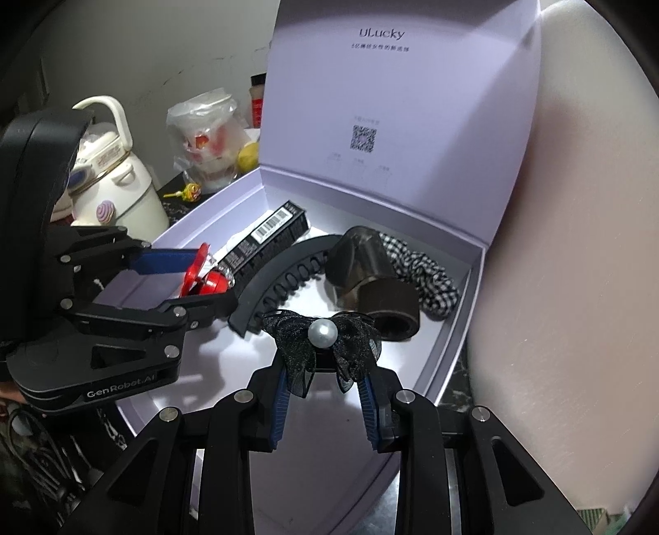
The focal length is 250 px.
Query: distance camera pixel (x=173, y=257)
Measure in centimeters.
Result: Its depth is about 15.2 centimeters.
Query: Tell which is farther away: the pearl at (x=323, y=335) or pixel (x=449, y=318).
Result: I'd go with pixel (x=449, y=318).
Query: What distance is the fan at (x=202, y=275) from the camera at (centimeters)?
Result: It's about 15.4 centimeters away.
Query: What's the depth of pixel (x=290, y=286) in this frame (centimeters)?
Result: About 18.9 centimeters.
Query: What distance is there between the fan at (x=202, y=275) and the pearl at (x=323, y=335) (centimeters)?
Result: Estimated: 10.3 centimeters.
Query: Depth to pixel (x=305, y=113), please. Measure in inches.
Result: Its depth is about 7.1 inches.
